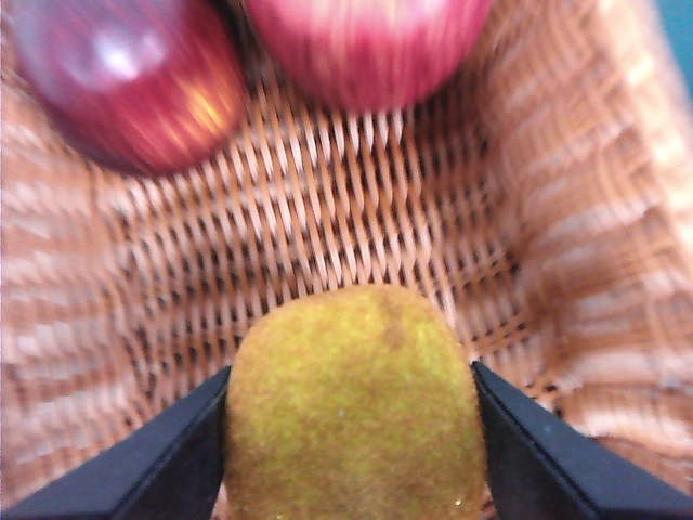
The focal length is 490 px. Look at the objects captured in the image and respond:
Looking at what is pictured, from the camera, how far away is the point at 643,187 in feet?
0.379

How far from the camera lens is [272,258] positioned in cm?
17.0

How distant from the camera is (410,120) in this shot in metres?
0.172

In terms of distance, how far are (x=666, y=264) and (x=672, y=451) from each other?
1.83 inches

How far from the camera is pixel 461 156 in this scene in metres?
0.170

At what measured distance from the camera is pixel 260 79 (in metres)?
0.176

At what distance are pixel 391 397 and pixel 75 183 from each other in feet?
0.436

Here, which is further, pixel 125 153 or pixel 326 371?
pixel 125 153

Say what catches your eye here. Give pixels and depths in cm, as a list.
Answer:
- red apple [368,44]: 11.8 cm
- golden fruit [356,406]: 9.3 cm
- dark purple-red fruit [125,81]: 12.6 cm

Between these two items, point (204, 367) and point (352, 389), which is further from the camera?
point (204, 367)

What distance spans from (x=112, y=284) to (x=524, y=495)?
0.139 meters

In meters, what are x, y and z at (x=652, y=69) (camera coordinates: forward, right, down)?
(0.115, 0.069, -0.045)

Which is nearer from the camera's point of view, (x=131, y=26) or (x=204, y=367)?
(x=131, y=26)

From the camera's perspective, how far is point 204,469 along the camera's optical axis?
0.333 feet

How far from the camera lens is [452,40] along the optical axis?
12.5cm

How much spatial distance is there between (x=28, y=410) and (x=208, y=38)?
111 millimetres

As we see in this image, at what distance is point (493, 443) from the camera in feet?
0.342

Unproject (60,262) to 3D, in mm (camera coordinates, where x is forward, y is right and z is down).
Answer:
(153, -91, 1)
